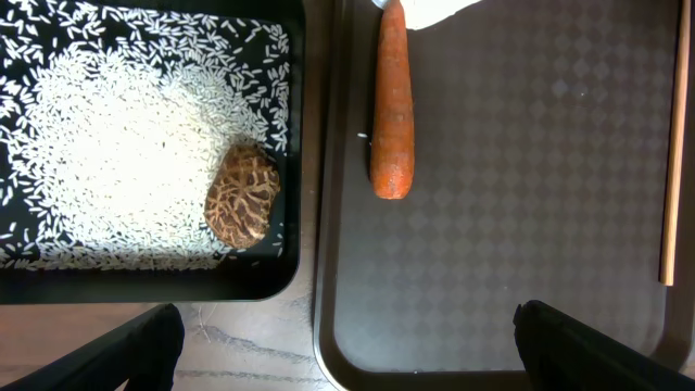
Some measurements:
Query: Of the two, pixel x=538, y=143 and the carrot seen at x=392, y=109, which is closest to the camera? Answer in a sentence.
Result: In this photo, of pixel x=538, y=143 and the carrot seen at x=392, y=109, the one closer to the camera is the carrot seen at x=392, y=109.
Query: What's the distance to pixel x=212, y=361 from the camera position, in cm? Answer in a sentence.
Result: The estimated depth of pixel x=212, y=361 from the camera is 23.5 centimeters.
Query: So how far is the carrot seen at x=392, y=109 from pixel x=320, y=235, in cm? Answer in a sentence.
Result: Between the carrot seen at x=392, y=109 and pixel x=320, y=235, the distance is 9.6 centimeters.
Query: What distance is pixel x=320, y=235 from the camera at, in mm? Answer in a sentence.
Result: The range from the camera to pixel x=320, y=235 is 240 millimeters.
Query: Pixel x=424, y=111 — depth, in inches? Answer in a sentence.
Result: Looking through the camera, pixel x=424, y=111 is about 10.0 inches away.
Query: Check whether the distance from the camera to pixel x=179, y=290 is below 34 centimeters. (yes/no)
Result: Yes
